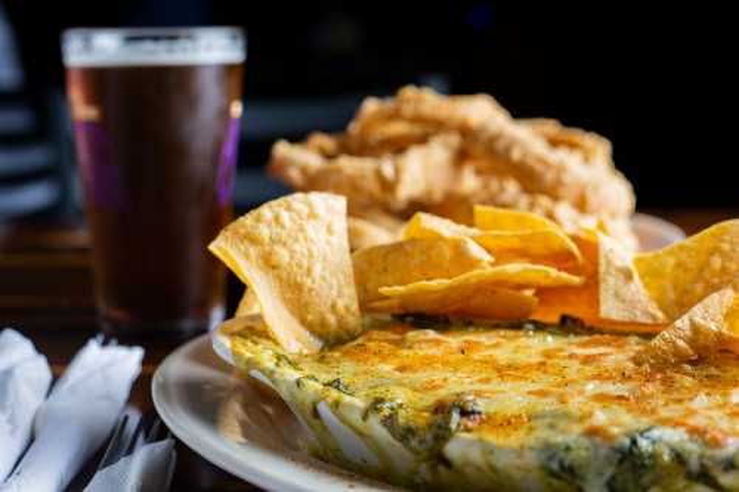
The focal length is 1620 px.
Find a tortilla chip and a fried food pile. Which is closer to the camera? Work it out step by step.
Tortilla chip: pixel (488, 279), depth ≈ 61.3 cm
Fried food pile: pixel (458, 166), depth ≈ 87.2 cm
Depths: 61.3 < 87.2
Answer: tortilla chip
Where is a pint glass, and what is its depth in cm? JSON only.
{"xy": [157, 167], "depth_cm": 76.7}
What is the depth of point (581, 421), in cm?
49.2
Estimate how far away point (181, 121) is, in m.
0.764
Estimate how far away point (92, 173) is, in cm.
78.0
